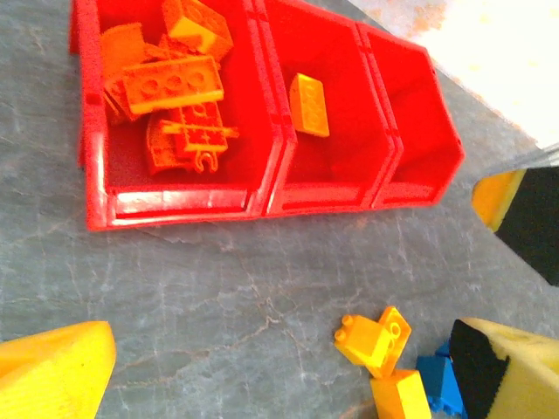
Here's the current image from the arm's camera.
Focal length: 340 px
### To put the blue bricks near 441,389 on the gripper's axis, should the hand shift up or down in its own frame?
It's down.

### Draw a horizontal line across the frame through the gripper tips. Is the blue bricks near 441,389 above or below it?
In the frame, the blue bricks near 441,389 is below the gripper tips.

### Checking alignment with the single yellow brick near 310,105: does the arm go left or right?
Looks like right.

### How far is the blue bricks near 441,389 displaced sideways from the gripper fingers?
Something like 15.0 cm to the right.

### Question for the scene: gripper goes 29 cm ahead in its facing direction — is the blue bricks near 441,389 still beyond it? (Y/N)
N.

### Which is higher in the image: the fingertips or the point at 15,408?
The fingertips are higher in the image.

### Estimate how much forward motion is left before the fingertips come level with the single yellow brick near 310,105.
About 28.7 cm, forward only.

